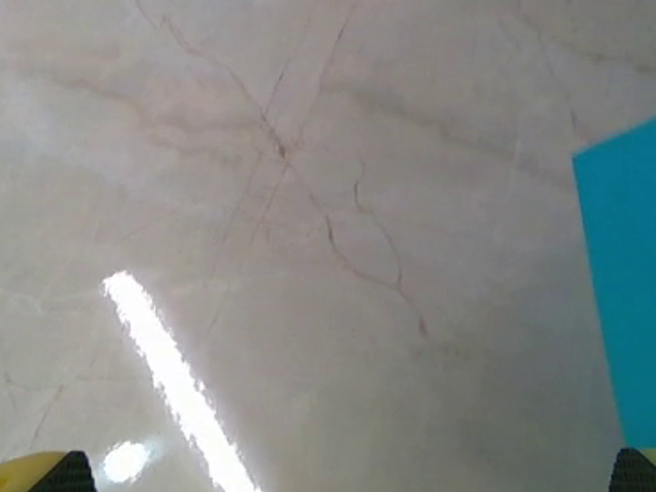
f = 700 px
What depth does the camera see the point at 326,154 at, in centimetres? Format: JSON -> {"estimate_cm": 15.6}
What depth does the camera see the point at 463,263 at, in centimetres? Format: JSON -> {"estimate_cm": 14.6}
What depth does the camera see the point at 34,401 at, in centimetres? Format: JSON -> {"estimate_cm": 16.7}
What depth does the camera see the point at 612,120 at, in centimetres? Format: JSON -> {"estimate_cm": 14.2}
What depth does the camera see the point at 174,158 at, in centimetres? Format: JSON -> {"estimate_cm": 16.6}
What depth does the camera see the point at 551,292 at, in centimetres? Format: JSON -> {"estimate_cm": 14.1}
